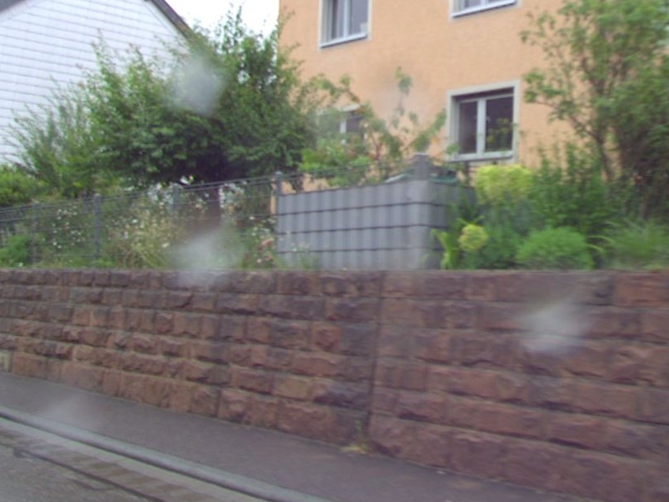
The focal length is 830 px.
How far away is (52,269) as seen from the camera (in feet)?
42.6

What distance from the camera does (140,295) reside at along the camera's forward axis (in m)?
9.72

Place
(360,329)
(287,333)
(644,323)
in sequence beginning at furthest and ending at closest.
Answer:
1. (287,333)
2. (360,329)
3. (644,323)

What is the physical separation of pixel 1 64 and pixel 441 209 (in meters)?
21.9

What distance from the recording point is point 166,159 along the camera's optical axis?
12.4 meters

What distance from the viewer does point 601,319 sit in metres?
5.31

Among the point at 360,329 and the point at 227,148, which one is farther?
the point at 227,148

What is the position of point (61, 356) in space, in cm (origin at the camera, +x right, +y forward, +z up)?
(-343, 1091, -130)

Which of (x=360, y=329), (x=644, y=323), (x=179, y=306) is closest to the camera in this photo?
(x=644, y=323)

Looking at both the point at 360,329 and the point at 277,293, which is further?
the point at 277,293

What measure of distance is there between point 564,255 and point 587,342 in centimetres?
137

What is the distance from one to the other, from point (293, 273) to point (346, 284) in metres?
0.72

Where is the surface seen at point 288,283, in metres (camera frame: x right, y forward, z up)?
(-0.40, 7.69, -0.29)

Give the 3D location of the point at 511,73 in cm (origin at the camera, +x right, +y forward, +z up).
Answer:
(327, 1506, 316)

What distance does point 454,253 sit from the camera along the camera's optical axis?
7620 mm

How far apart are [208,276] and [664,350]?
5.02 m

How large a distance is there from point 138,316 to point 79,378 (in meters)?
1.47

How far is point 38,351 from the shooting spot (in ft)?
37.1

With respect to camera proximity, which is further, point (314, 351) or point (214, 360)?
point (214, 360)

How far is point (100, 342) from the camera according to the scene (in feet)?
33.4

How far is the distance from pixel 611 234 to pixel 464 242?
1.33 m

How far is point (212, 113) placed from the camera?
12.6 meters

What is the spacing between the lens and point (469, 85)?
15.8 m
